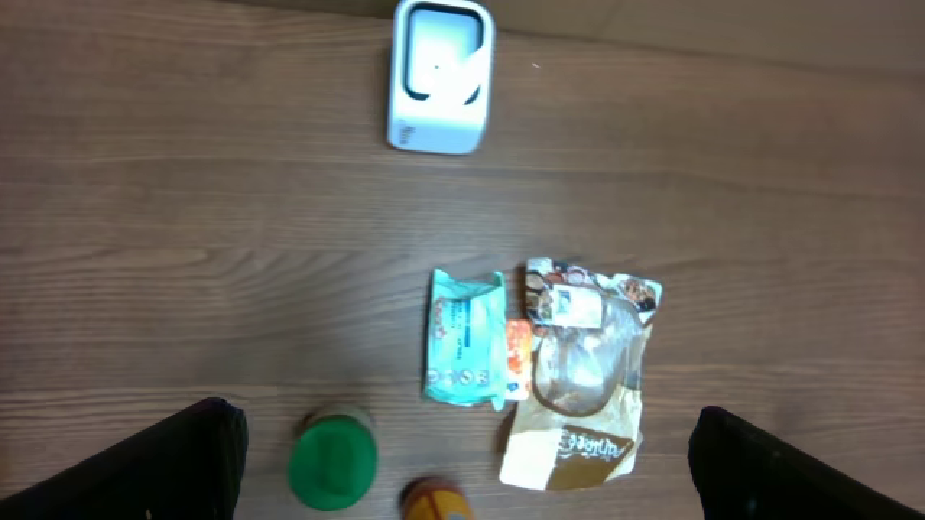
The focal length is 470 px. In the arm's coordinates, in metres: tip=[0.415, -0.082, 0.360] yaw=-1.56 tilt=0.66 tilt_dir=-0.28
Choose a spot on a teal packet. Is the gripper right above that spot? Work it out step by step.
Teal packet: pixel (467, 334)
Where the gripper would land: (379, 360)
Error right in the image ~ 0.078 m
Error up in the image ~ 0.025 m
Image right, in the arm's axes = (cos(yaw), sin(yaw)) = (cos(-1.56), sin(-1.56)) = (0.011, -1.000)
Image up, in the arm's axes = (-sin(yaw), cos(yaw)) = (1.000, 0.011)
Move = error right * image right + error up * image up = 0.078 * (0.011, -1.000) + 0.025 * (1.000, 0.011) = (0.026, -0.078) m
Goal = tip + move = (0.415, -0.082) + (0.026, -0.078) = (0.441, -0.160) m
Length of the move = sqrt(0.026**2 + (-0.078)**2) = 0.082 m
Lined up (within 0.02 m)? 0.082 >= 0.02, so no
